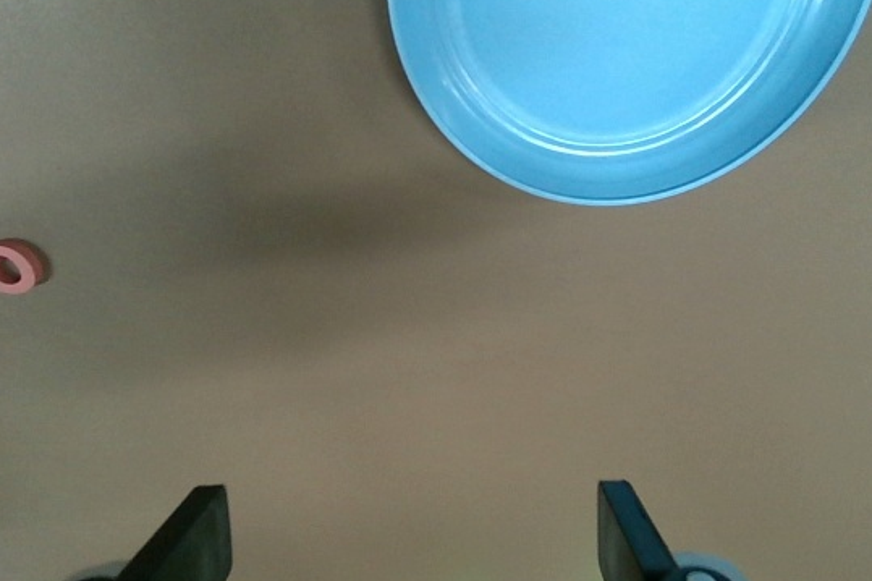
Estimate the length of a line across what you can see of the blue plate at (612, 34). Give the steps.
Physical size ≈ 19.1 cm
Edge pixels: (395, 38), (853, 38)
Apparent size = 853 − 395 = 458 px
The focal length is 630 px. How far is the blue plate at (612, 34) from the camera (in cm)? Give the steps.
Depth = focal length × physical size ÷ apparent size = 630 × 19.1 ÷ 458 = 26.3 cm
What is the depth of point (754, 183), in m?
0.32
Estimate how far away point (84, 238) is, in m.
0.34
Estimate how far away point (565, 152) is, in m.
0.30
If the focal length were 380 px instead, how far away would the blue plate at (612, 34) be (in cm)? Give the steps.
Depth = focal length × physical size ÷ apparent size = 380 × 19.1 ÷ 458 = 15.8 cm
